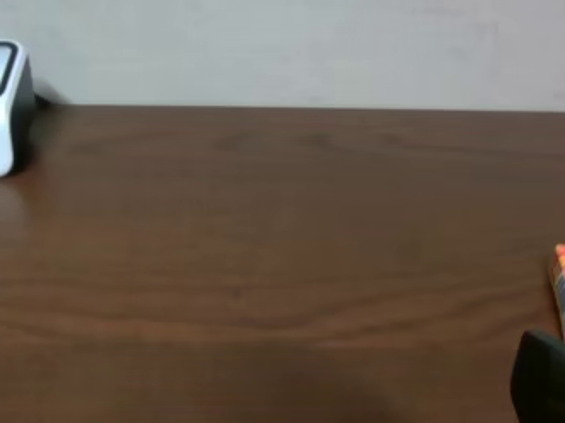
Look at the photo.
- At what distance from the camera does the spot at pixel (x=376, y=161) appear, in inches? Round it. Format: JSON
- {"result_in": 21}
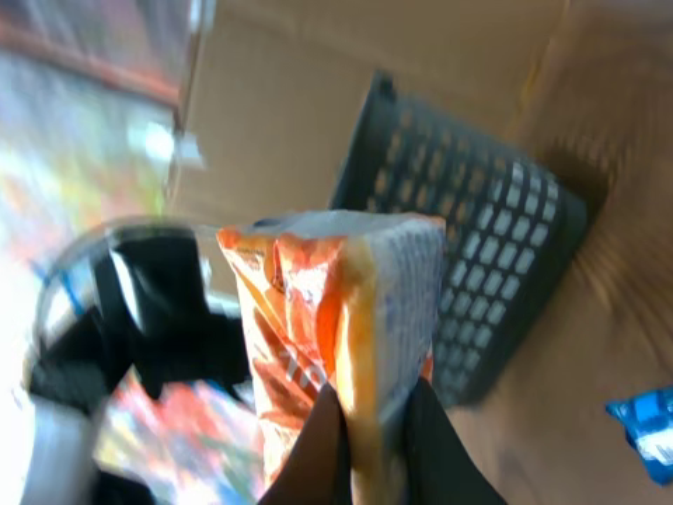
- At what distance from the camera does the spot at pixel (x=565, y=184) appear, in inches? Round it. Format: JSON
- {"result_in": 22}
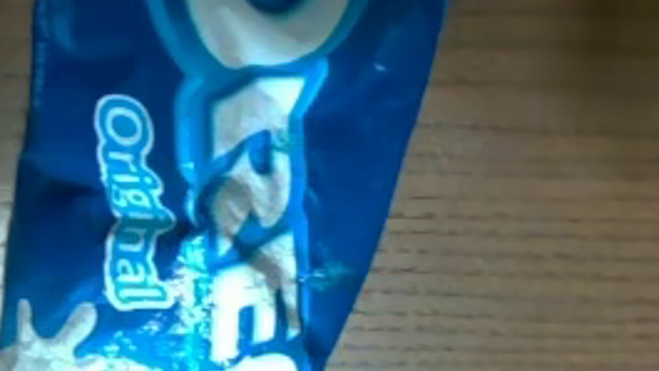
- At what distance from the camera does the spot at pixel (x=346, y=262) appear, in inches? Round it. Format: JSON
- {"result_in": 5}
